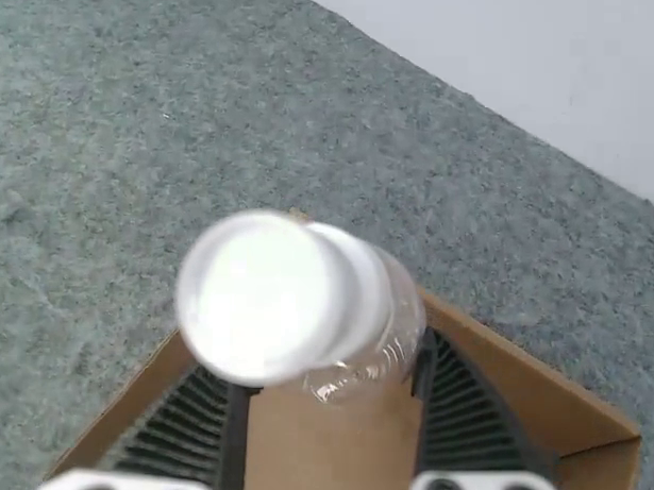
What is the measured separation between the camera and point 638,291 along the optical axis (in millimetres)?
312

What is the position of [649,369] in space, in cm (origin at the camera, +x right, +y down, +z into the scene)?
(19.5, 7.5, 28.5)

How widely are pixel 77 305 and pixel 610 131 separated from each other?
347 mm

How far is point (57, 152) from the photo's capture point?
313mm

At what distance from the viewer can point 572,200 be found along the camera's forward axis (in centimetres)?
34.4

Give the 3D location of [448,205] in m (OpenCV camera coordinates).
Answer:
(0.086, -0.028, 0.337)

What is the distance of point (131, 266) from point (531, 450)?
0.810 ft

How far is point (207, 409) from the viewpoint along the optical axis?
0.094 m

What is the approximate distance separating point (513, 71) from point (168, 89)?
24.7 centimetres

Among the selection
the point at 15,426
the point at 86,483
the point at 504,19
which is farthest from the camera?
the point at 504,19

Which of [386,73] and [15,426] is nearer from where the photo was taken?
[15,426]

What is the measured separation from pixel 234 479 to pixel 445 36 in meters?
0.344

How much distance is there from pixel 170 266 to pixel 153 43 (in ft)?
0.648

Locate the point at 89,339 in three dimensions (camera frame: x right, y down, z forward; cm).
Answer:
(-12.2, 4.9, 25.3)

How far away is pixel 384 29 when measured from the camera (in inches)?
15.11

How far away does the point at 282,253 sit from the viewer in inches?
3.11

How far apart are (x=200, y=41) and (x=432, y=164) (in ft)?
0.682

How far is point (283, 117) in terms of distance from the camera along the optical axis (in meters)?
0.360

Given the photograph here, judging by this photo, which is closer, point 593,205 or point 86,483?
point 86,483

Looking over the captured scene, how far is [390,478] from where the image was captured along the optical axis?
0.780 ft

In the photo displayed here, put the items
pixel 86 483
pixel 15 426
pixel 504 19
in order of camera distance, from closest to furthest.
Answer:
pixel 86 483, pixel 15 426, pixel 504 19

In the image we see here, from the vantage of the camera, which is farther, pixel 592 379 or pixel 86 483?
pixel 592 379

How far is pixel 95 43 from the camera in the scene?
1.204ft
